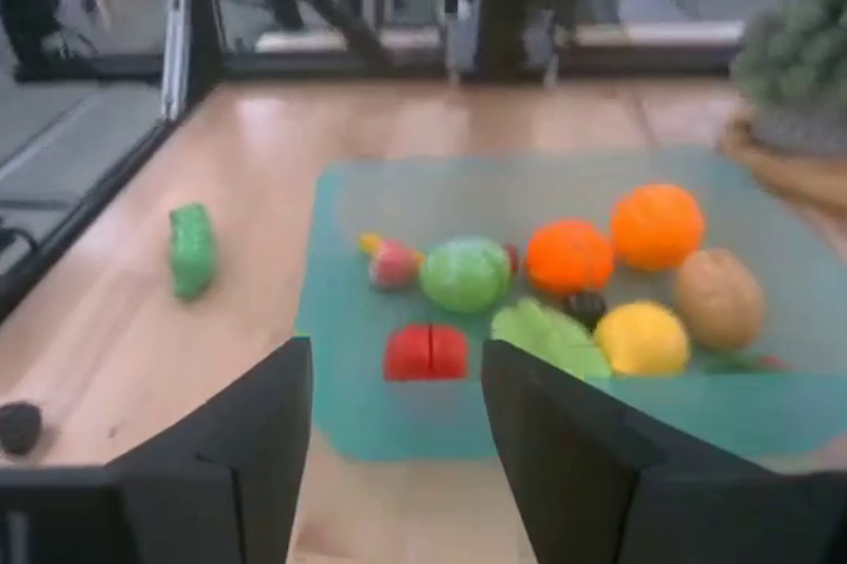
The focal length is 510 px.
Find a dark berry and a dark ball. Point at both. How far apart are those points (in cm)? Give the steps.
Dark berry: pixel (16, 420), depth ~ 25.8 cm
Dark ball: pixel (586, 303), depth ~ 29.3 cm
Offset in the image plane ~ 31.1 cm
Depth offset = 29.3 - 25.8 = 3.5 cm
Total distance = sqrt(offset in the image plane**2 + depth offset**2) = sqrt(31.1**2 + 3.5**2) = 31.3 cm
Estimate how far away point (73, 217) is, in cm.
42.7
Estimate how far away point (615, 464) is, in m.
0.064
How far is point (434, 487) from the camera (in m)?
0.236
